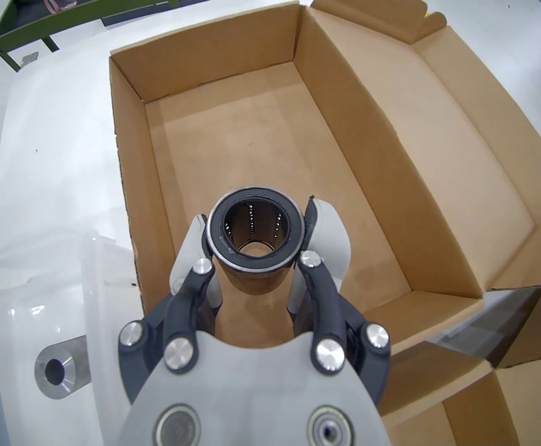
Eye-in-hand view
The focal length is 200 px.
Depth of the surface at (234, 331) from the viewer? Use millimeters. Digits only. 174
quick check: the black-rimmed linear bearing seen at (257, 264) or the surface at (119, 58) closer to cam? black-rimmed linear bearing seen at (257, 264)
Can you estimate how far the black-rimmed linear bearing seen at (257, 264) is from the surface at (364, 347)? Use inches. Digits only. 2.1
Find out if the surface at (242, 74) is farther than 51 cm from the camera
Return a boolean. false
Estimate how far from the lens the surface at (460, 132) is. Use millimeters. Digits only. 203
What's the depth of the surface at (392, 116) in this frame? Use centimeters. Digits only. 15.7
